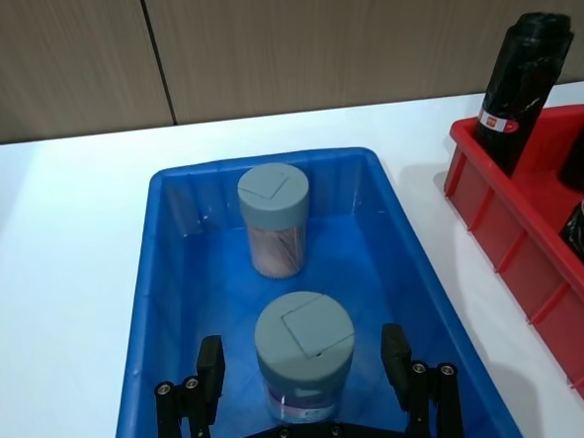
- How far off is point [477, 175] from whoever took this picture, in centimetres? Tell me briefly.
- Relative to the camera, point [477, 175] sits at a depth of 32.8 cm.
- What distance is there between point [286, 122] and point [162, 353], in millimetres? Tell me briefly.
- The vector from point [286, 122] to point [162, 353] has a length of 334 mm.
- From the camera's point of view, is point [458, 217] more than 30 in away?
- no
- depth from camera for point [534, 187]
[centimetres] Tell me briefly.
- In this image, the depth of point [534, 187] is roughly 38.4 cm.
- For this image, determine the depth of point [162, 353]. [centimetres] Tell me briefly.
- The z-distance from the camera to point [162, 353] is 22.5 cm.
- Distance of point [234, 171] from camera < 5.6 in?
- no
